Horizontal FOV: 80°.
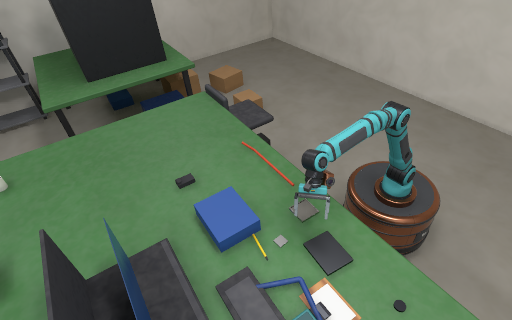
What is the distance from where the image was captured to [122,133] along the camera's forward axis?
7.345ft

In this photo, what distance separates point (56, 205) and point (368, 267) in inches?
65.69

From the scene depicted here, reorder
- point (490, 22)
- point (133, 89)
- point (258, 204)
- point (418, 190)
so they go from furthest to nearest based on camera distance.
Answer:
1. point (133, 89)
2. point (490, 22)
3. point (418, 190)
4. point (258, 204)

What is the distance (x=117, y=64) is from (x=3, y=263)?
227.4cm

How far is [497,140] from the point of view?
307.3 centimetres

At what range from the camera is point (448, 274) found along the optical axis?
2050 mm

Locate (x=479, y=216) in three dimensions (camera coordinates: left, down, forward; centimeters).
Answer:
(-175.1, 44.3, 238.8)

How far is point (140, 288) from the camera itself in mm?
1280

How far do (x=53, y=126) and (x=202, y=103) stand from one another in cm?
259.1

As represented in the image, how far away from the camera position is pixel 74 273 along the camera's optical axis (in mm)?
1214

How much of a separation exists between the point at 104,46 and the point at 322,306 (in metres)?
3.044

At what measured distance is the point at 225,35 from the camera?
5.371 m

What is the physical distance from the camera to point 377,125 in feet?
4.322

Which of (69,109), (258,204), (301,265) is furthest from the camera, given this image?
(69,109)

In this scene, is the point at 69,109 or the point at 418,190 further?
the point at 69,109

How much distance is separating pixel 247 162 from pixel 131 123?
1052 mm

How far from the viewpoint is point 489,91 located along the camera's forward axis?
312.1 centimetres

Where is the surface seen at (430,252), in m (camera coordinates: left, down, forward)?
(-1.249, 0.662, 2.183)

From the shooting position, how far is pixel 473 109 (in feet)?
10.903

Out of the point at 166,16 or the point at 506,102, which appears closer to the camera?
the point at 506,102

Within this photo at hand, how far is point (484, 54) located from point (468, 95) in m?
0.449

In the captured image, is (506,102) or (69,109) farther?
(69,109)

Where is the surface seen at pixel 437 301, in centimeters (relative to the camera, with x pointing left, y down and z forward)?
(-69.7, 54.3, 117.0)
